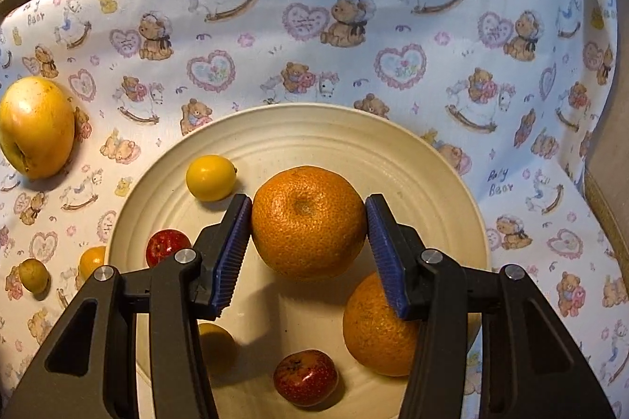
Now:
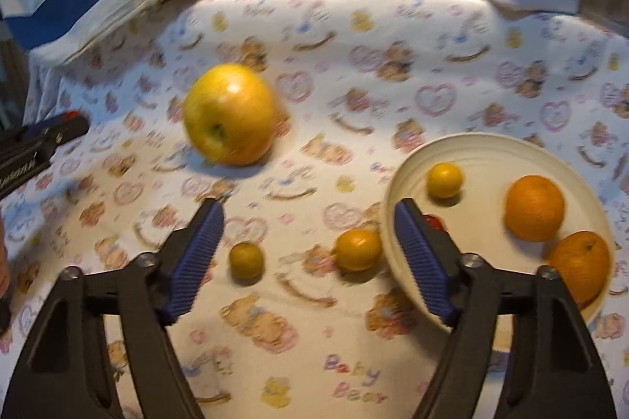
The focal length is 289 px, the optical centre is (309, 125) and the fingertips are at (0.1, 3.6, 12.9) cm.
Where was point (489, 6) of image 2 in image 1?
out of view
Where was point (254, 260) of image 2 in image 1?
[32, 277]
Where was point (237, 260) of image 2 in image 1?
[22, 277]
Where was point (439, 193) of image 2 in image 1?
[202, 197]
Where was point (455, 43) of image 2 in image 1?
out of view
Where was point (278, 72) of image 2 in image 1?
[67, 74]
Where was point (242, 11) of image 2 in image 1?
[27, 21]
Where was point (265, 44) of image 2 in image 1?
[49, 49]
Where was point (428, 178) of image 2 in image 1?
[187, 179]
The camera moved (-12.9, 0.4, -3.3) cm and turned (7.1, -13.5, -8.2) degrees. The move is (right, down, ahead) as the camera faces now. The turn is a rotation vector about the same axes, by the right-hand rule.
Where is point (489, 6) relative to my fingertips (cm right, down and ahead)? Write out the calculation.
Match in image 1: out of view, so can't triangulate
Estimated depth ≈ 18.5 cm
Right of the camera ≈ 14.5 cm
Down from the camera ≈ -9.6 cm
From the fingertips = (right, down, depth) - fingertips = (14.5, -9.6, 18.5) - (0.1, 3.6, 12.9) = (14.4, -13.2, 5.6) cm
Would closing now pinch that exact spot? no
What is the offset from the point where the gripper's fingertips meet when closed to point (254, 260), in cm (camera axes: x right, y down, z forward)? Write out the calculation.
Match in image 1: (32, 277)
Lens distortion: too large to triangulate
Estimated depth ≈ 16.0 cm
Right of the camera ≈ -3.3 cm
Down from the camera ≈ 8.1 cm
From the fingertips = (right, down, depth) - fingertips = (-3.3, 8.1, 16.0) - (0.1, 3.6, 12.9) = (-3.4, 4.5, 3.1) cm
Would closing now pinch that exact spot? no
